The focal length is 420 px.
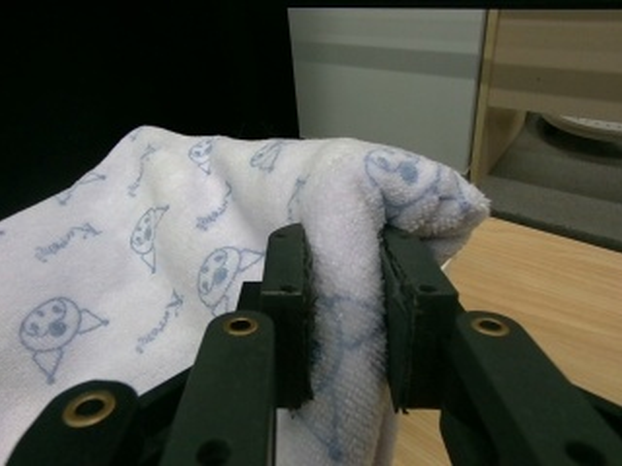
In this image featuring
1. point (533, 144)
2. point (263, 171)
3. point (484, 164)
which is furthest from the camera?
point (533, 144)

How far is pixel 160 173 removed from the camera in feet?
0.583

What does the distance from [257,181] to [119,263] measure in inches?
2.83

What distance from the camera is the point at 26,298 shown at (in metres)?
0.154

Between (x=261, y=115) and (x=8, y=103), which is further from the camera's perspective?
(x=261, y=115)

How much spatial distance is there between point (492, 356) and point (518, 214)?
1468mm

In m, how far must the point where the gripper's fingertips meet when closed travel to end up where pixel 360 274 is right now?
0.024

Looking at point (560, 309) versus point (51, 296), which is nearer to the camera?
point (51, 296)

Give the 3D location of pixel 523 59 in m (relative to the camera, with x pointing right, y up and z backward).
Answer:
(0.604, 0.494, -1.204)

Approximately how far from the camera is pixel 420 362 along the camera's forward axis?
0.251 feet

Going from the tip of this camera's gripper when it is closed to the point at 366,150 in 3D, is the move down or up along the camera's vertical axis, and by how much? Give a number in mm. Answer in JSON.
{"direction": "up", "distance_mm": 27}

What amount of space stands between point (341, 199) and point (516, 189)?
156.8 centimetres

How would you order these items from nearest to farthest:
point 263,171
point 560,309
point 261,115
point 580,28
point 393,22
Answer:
point 263,171 → point 560,309 → point 580,28 → point 393,22 → point 261,115

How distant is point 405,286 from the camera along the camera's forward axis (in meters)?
0.079

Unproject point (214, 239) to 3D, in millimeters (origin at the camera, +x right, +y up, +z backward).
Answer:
(-33, -2, -145)

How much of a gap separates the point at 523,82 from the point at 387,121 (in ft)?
1.421

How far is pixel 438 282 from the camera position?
78 millimetres

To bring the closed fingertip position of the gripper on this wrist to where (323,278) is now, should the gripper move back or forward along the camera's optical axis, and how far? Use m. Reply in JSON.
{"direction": "back", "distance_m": 0.022}

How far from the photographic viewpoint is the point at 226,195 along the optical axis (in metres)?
0.158

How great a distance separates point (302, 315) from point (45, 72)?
101.3cm

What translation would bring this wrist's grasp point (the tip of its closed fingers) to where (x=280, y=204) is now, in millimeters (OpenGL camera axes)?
(-15, 15, -11)

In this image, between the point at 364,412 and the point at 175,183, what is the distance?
4.90 inches

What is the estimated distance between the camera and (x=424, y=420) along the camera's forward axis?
0.974ft

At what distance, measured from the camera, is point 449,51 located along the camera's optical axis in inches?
49.51

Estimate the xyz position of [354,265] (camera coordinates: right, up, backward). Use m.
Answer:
(0.009, -0.007, -0.089)

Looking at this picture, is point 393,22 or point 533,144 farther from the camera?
point 533,144

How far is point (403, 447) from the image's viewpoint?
283mm
